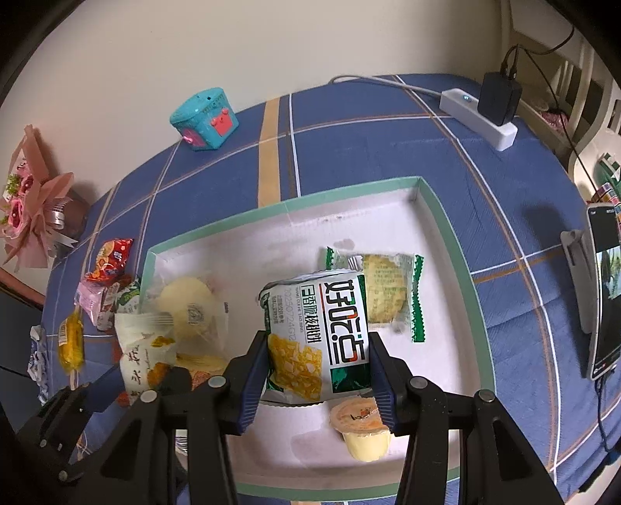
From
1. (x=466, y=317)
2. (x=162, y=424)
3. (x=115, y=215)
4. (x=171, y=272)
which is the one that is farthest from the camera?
(x=115, y=215)

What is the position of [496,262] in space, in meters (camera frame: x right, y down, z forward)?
(0.157, -0.010, 0.163)

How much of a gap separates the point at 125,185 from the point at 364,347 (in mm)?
568

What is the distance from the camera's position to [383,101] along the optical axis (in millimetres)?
276

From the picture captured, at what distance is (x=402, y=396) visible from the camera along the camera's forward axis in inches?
2.78

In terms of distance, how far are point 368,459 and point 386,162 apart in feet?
0.857

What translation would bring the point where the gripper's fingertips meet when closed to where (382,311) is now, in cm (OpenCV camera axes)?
(4.3, -1.1, 2.1)

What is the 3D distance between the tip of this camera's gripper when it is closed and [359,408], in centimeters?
5.6

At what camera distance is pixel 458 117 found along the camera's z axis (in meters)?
0.232

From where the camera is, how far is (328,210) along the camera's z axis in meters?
0.208

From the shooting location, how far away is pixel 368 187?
0.615 ft

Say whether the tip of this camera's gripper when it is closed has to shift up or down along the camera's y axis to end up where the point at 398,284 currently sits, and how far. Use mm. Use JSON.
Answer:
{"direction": "up", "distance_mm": 29}

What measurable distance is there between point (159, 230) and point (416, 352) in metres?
0.326

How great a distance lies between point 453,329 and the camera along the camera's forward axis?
0.501 ft

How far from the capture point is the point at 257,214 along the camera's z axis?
8.07 inches

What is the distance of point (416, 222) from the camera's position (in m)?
0.193

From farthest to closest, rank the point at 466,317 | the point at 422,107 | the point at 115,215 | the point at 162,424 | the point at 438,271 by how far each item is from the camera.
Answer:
the point at 115,215 > the point at 422,107 > the point at 438,271 > the point at 466,317 > the point at 162,424

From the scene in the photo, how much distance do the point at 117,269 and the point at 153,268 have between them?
0.320 ft

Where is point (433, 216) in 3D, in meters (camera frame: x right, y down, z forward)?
(0.097, -0.047, 0.175)

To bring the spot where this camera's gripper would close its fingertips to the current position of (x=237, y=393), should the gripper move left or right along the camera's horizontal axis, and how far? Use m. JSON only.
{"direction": "left", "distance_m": 0.028}

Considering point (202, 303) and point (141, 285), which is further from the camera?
point (141, 285)

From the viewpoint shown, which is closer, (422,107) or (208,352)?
(208,352)

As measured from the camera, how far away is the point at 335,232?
8.15 inches

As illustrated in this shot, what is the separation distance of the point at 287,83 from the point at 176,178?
0.256m

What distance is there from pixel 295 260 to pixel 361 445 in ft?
0.496

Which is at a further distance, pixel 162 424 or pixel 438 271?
pixel 438 271

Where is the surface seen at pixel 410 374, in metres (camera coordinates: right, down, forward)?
(0.037, 0.039, 0.082)
